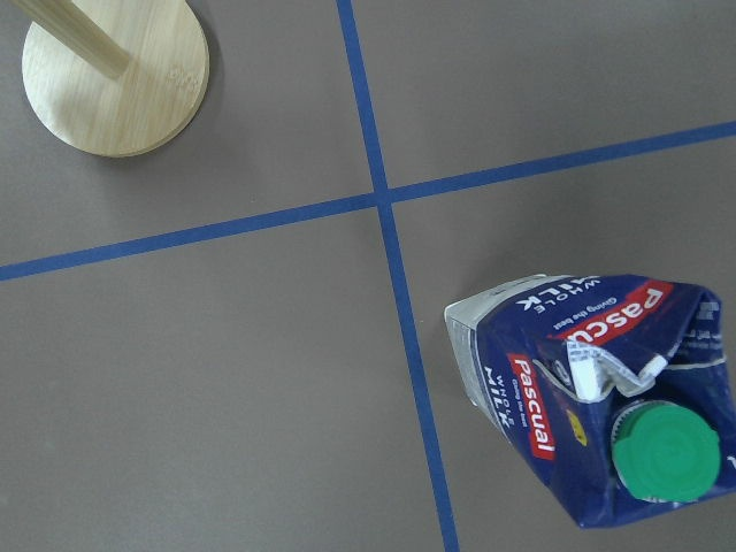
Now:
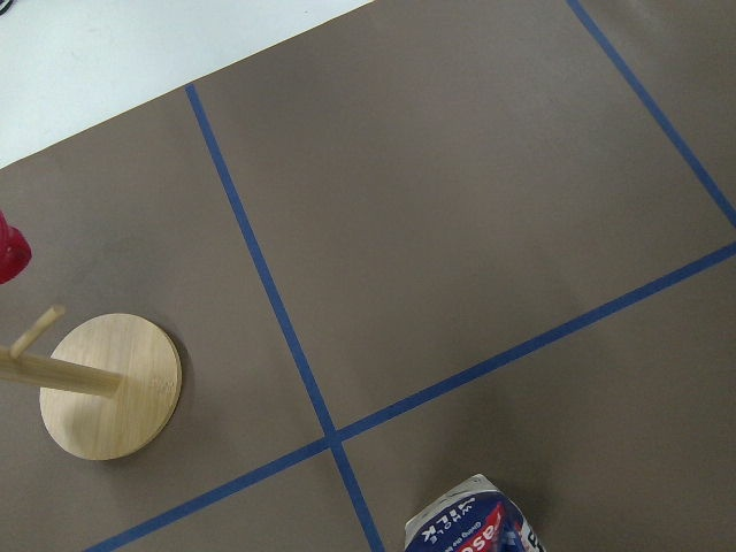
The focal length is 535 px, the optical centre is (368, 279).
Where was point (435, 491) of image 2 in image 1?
[487, 281]
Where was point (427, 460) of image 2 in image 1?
[486, 246]
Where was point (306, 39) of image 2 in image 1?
out of view
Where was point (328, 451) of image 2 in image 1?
[374, 209]
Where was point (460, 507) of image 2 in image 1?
[577, 282]
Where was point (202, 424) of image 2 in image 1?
[227, 143]
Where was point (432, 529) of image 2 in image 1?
[535, 299]
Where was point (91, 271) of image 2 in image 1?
out of view
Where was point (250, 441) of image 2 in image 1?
[282, 175]
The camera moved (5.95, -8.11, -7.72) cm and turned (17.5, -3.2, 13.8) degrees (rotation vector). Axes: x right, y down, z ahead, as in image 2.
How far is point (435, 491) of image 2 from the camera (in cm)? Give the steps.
Same point in image 1: (487, 281)
Lens distortion: small
Corrected for the turn = (487, 281) rotated by (-17.5, 3.2, -13.8) degrees = (542, 415)
Shift in x = 542 − 435 = 107 px
Pixels from centre = 542 − 368 = 174 px
Depth = (focal length × move right − pixels from centre × move ahead) ÷ shift = (535 × 5.95 − 174 × (-7.72)) ÷ 107 = (3183.25 − (-1343.28)) ÷ 107 = 4526.53 ÷ 107 = 42.3 cm
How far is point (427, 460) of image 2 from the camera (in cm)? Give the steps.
Same point in image 1: (486, 246)
Lens distortion: small
Corrected for the turn = (486, 246) rotated by (-17.5, 3.2, -13.8) degrees = (529, 379)
Shift in x = 529 − 427 = 102 px
Pixels from centre = 529 − 368 = 161 px
Depth = (focal length × move right − pixels from centre × move ahead) ÷ shift = (535 × 5.95 − 161 × (-7.72)) ÷ 102 = (3183.25 − (-1242.92)) ÷ 102 = 4426.17 ÷ 102 = 43.4 cm
